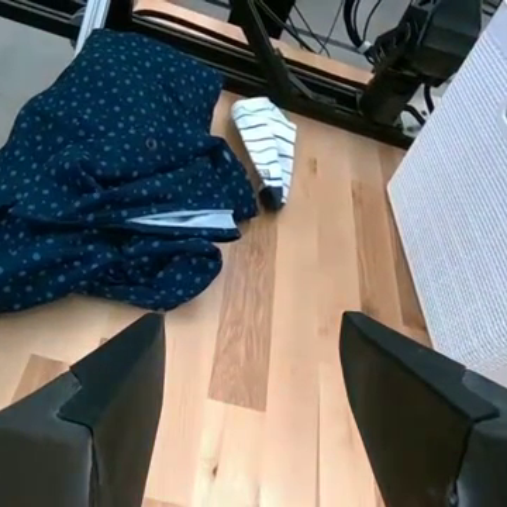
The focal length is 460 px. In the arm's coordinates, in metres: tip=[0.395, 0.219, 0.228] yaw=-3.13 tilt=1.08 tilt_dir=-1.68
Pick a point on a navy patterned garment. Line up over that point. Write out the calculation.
Navy patterned garment: at (102, 183)
Going straight down, the gripper lands: below the image
Error right in the image ~ -0.061 m
Error up in the image ~ 0.223 m
Image right, in the arm's axes = (cos(yaw), sin(yaw)) = (cos(-3.13), sin(-3.13)) = (-1.000, -0.012)
Image up, in the arm's axes = (-sin(yaw), cos(yaw)) = (0.012, -1.000)
Move = error right * image right + error up * image up = -0.061 * (-1.000, -0.012) + 0.223 * (0.012, -1.000) = (0.064, -0.222) m
Target = tip + move = (0.395, 0.219) + (0.064, -0.222) = (0.459, -0.003) m
Distance to move = sqrt(0.064**2 + (-0.222)**2) = 0.231 m
Lined up to begin with (within 0.02 m)? 0.231 >= 0.02, so no
